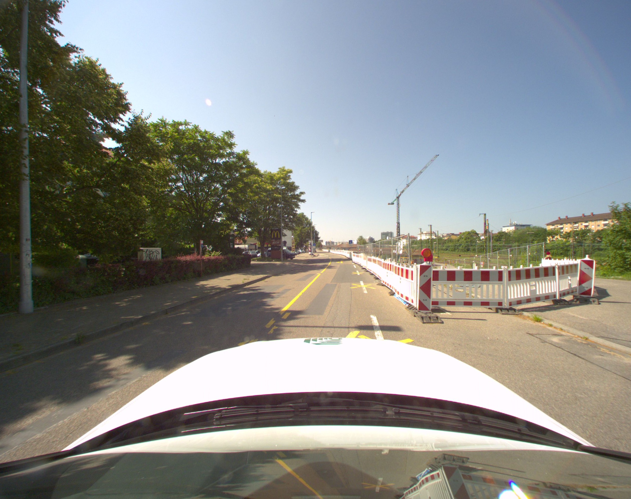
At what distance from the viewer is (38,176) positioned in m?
6.32

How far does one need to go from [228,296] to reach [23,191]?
6.14m

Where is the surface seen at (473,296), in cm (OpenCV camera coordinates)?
(478, 148, 734)

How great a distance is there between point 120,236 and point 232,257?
28.1ft

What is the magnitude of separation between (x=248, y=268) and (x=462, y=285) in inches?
614

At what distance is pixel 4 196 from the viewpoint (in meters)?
5.74

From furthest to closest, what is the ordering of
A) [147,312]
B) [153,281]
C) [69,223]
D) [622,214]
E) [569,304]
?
1. [622,214]
2. [153,281]
3. [69,223]
4. [569,304]
5. [147,312]

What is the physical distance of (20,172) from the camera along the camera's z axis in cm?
565

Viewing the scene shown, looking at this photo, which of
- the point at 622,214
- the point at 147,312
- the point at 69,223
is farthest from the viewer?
the point at 622,214

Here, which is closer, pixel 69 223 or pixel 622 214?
pixel 69 223

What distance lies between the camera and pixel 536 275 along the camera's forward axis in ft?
20.3

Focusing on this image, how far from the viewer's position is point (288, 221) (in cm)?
3506

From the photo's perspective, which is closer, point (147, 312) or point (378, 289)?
point (147, 312)

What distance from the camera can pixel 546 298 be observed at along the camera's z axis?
20.6 ft

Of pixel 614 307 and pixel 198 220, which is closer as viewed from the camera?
pixel 614 307

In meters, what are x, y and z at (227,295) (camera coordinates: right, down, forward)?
(-3.33, 1.70, 8.56)

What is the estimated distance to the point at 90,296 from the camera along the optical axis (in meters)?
7.30

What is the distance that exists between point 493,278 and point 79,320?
374 inches

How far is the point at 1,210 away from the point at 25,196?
0.63 meters

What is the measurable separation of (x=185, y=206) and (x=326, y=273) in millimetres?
19262

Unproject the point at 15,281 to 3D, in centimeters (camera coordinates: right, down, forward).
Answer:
(-725, 78, 563)

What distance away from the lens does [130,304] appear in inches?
265

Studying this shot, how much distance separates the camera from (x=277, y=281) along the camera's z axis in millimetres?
12156
